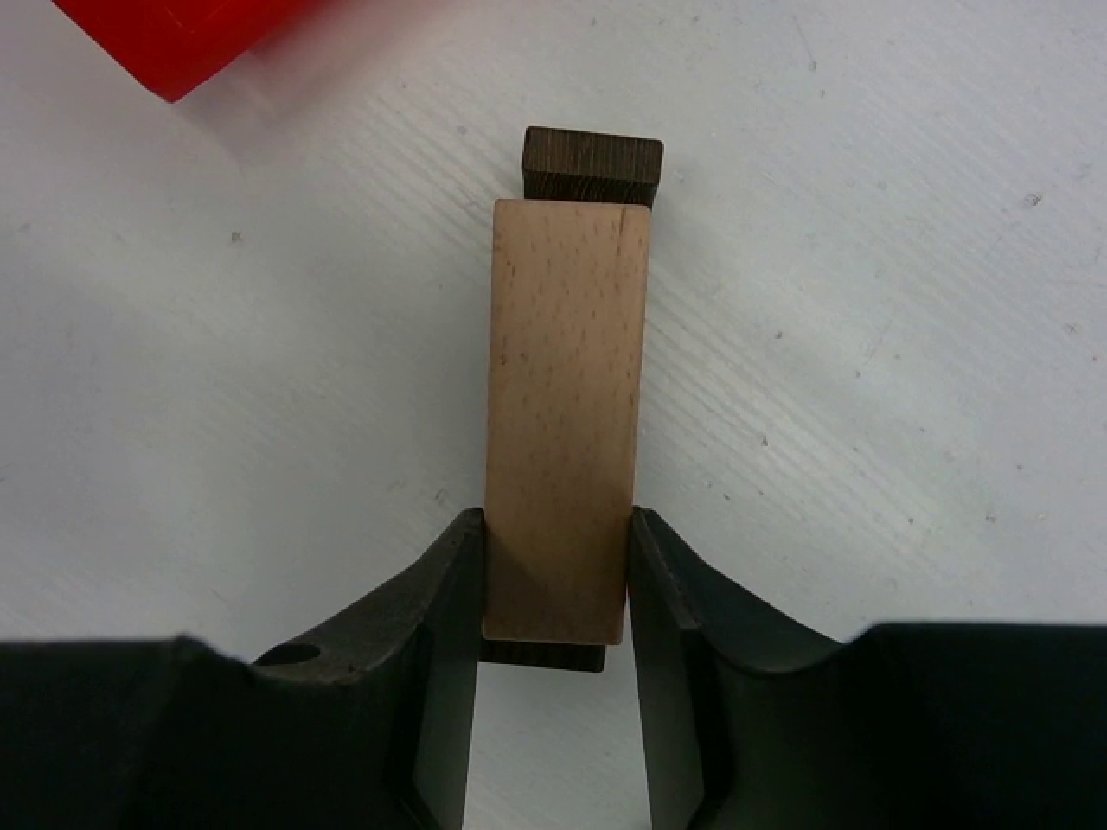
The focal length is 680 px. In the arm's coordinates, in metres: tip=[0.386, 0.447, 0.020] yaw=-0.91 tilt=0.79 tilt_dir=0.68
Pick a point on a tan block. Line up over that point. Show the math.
Tan block: pixel (571, 348)
Where the gripper would land: (561, 507)
Offset right in the image ≈ 0.001 m
Offset up in the image ≈ 0.034 m
Image right, in the arm's axes = (cos(yaw), sin(yaw)) = (cos(-0.91), sin(-0.91)) = (0.614, -0.790)
Image up, in the arm's axes = (-sin(yaw), cos(yaw)) = (0.790, 0.614)
Move = offset right · image right + offset up · image up = 0.001 · (0.614, -0.790) + 0.034 · (0.790, 0.614) = (0.027, 0.020) m
Goal = tip + move = (0.386, 0.447) + (0.027, 0.020) = (0.413, 0.467) m
Distance to move = √(0.027² + 0.020²) = 0.034 m
Lined up before moving (within 0.02 m)? 0.034 ≥ 0.02, so no
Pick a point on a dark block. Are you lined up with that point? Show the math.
Dark block: pixel (592, 168)
Where the gripper would land: (561, 507)
Offset right in the image ≈ 0.006 m
Offset up in the image ≈ 0.073 m
Image right, in the arm's axes = (cos(yaw), sin(yaw)) = (cos(-0.91), sin(-0.91)) = (0.614, -0.790)
Image up, in the arm's axes = (-sin(yaw), cos(yaw)) = (0.790, 0.614)
Move = offset right · image right + offset up · image up = 0.006 · (0.614, -0.790) + 0.073 · (0.790, 0.614) = (0.061, 0.040) m
Goal = tip + move = (0.386, 0.447) + (0.061, 0.040) = (0.447, 0.487) m
Distance to move = √(0.061² + 0.040²) = 0.073 m
Lined up (within 0.02 m)? 0.073 ≥ 0.02, so no
